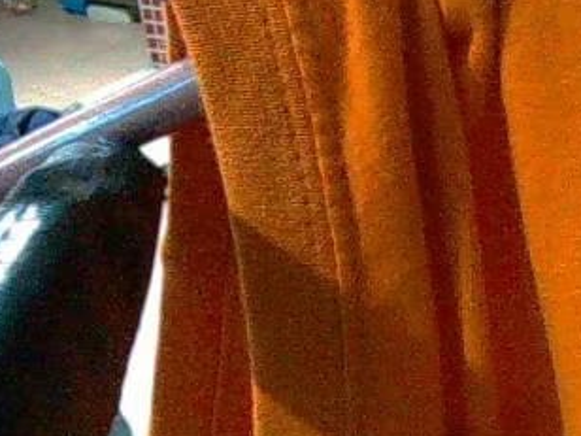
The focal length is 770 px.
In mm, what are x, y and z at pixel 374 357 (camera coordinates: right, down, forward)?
(10, 17, 95)

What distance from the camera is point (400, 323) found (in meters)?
0.095

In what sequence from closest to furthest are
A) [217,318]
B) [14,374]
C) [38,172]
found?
1. [14,374]
2. [38,172]
3. [217,318]

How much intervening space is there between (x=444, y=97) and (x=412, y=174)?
11 mm

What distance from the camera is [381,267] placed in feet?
0.310

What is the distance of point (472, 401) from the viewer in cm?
10.0

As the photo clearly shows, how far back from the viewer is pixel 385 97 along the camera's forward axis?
0.092 m

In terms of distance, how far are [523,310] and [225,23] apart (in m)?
0.053

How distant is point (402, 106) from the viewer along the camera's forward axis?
93mm

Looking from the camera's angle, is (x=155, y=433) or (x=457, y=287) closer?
(x=457, y=287)

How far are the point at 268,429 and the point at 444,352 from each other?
0.082ft

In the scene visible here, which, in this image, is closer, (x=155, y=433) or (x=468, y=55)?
(x=468, y=55)

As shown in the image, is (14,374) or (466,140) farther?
(466,140)

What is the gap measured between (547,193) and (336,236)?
2.7 cm

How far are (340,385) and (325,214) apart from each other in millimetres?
22

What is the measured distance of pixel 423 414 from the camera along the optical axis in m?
0.098

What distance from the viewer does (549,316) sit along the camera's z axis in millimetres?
96

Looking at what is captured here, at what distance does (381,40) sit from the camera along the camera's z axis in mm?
91

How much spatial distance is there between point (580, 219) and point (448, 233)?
0.054 feet

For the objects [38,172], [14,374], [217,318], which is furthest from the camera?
[217,318]

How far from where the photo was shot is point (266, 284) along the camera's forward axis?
96mm

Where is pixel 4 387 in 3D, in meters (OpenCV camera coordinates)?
(-0.023, 0.014, 0.065)

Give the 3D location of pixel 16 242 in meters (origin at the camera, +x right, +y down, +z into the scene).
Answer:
(-0.025, 0.002, 0.073)
